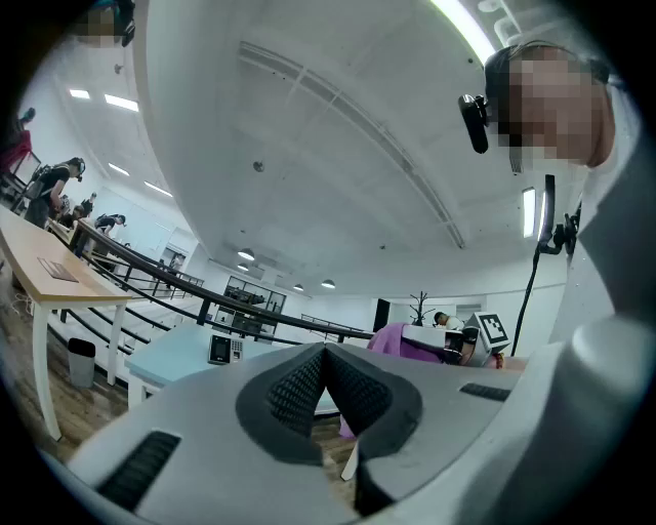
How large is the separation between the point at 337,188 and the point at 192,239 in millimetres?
4999

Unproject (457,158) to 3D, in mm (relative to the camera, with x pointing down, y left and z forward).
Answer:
(-1574, -1940, 1653)

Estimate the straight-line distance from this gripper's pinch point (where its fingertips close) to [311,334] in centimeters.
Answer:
740.7

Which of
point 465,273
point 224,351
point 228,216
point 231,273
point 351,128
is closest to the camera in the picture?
point 224,351

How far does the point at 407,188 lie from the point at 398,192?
189 millimetres

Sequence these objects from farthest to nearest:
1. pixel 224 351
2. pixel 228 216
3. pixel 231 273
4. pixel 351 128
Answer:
pixel 231 273 > pixel 228 216 > pixel 351 128 > pixel 224 351

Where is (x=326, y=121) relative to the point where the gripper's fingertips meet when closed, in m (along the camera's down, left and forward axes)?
(-2.133, 0.036, 1.695)

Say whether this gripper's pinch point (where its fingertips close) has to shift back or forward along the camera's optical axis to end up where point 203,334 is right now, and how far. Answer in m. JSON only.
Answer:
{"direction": "forward", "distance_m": 0.663}

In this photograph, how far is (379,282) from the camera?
16.248ft

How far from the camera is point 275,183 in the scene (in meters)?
2.963

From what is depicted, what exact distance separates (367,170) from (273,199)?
2.201 m

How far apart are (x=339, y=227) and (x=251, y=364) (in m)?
3.872

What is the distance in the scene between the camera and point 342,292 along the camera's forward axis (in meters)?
6.135

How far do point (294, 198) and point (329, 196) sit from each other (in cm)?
80.4

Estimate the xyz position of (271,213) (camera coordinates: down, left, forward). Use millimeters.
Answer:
(-1293, 1499, 3822)

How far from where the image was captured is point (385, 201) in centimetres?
287.7

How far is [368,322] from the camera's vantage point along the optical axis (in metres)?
5.344

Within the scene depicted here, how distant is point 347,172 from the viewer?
252.1cm

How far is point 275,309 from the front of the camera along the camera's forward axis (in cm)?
686.9

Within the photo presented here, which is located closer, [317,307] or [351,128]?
[351,128]

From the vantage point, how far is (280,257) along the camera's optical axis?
18.734 ft

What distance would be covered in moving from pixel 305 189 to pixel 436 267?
394.5 centimetres

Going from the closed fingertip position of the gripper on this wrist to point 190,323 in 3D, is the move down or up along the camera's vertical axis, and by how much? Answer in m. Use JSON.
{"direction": "down", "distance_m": 0.371}

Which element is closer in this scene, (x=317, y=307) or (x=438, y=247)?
(x=438, y=247)

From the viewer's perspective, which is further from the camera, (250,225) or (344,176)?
(250,225)

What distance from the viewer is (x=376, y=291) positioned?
516.1 centimetres

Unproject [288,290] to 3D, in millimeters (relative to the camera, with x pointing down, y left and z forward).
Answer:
(1319, 1893, 7177)
